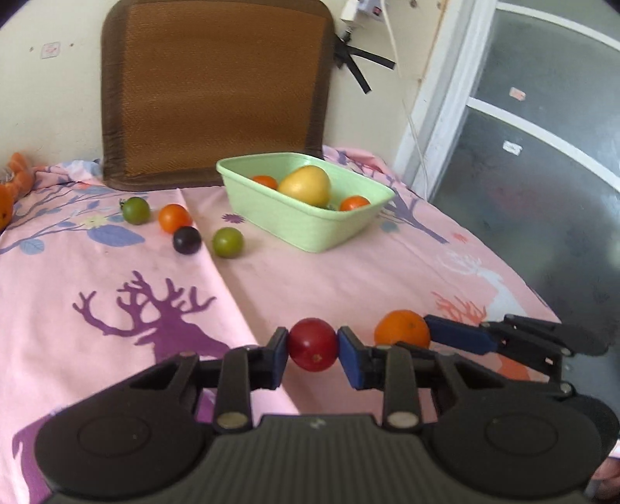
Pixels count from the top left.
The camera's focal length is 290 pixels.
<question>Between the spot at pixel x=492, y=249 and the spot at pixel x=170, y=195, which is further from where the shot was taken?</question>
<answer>The spot at pixel x=492, y=249 sits farther back.</answer>
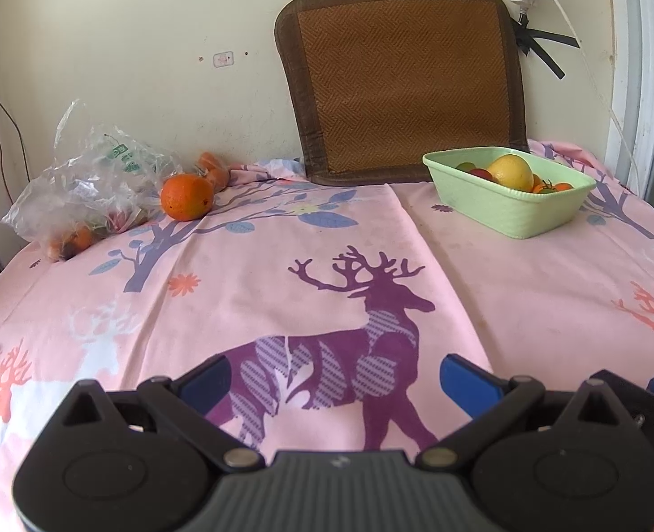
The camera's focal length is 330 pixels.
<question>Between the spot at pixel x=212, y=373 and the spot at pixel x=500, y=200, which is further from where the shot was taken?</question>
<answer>The spot at pixel x=500, y=200 sits farther back.</answer>
